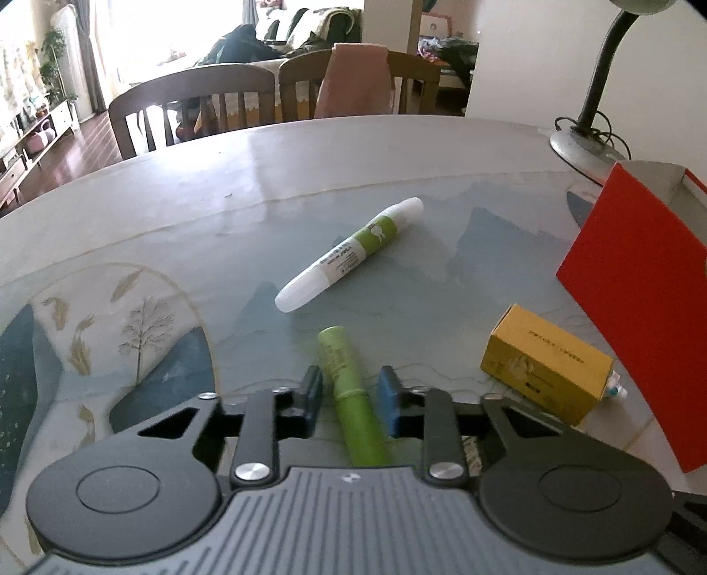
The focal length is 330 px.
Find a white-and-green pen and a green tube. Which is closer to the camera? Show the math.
White-and-green pen: at (349, 254), depth ≈ 20.7 cm
Green tube: at (351, 398), depth ≈ 14.2 cm
Depths: 14.2 < 20.7
Closer to the camera: green tube
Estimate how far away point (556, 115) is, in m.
0.607
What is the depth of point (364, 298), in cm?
20.4
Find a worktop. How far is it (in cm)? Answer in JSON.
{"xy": [309, 155], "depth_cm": 32.1}
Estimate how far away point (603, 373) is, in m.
0.125
